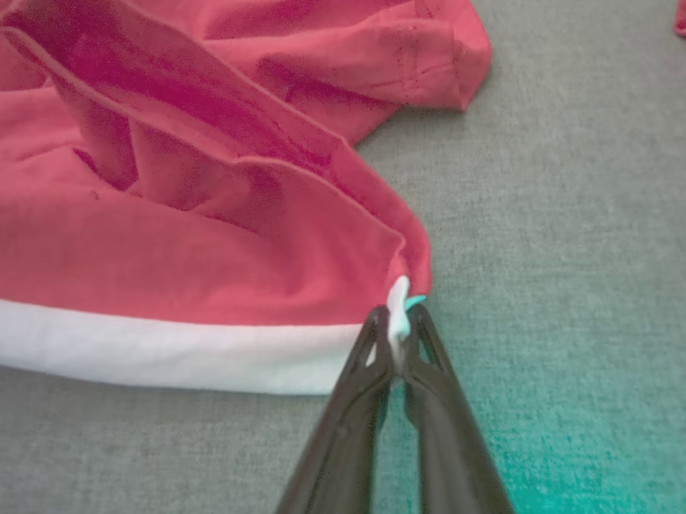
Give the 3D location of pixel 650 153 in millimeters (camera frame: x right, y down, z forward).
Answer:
(102, -35, 116)

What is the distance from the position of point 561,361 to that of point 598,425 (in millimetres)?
17

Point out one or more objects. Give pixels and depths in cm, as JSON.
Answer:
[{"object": "garment", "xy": [130, 248], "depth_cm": 11.2}]

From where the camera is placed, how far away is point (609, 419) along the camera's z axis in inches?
3.18

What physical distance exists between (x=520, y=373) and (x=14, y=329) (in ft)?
0.45

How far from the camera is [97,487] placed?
103 millimetres

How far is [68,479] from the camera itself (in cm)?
10.6

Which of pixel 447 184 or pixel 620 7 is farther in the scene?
pixel 620 7

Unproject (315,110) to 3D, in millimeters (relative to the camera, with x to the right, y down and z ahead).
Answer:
(-9, -50, 137)

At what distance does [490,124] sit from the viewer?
0.449ft

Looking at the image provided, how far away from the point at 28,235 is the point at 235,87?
6.9 centimetres

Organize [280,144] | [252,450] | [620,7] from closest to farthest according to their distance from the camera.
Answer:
[252,450], [280,144], [620,7]

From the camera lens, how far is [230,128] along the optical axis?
12.0 cm

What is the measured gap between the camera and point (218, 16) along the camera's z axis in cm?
19.5

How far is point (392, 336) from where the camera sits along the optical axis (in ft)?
0.28

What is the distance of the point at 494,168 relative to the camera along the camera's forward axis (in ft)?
0.41

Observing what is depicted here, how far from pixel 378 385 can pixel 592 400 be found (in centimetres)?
5.6

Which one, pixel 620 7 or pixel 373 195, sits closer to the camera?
pixel 373 195
